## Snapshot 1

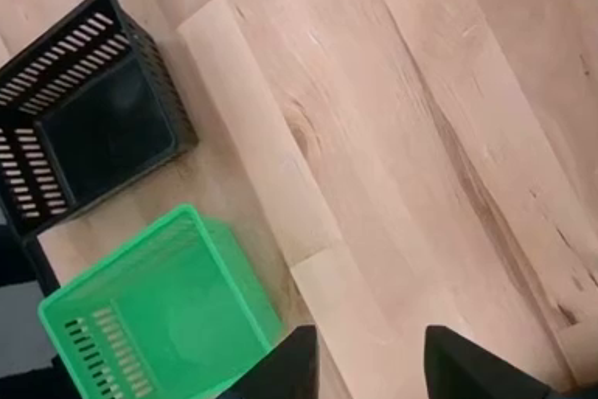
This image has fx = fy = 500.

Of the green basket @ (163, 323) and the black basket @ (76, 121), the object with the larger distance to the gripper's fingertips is the black basket.
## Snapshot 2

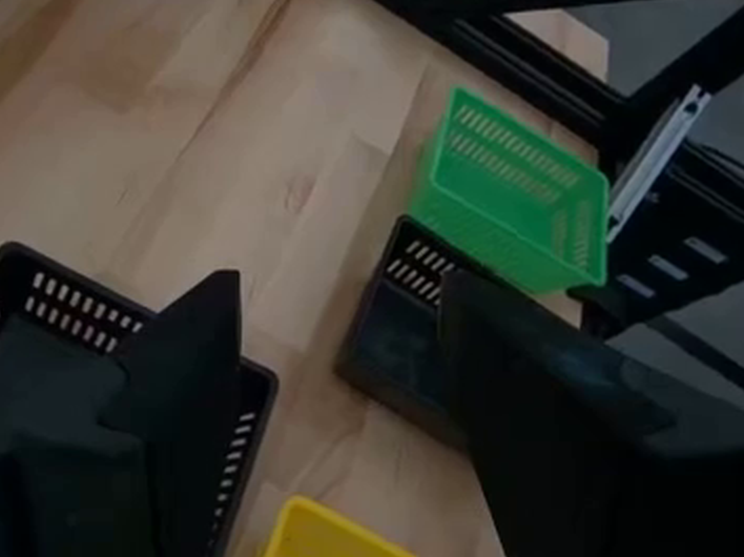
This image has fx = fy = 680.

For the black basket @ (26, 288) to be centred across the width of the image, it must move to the right.
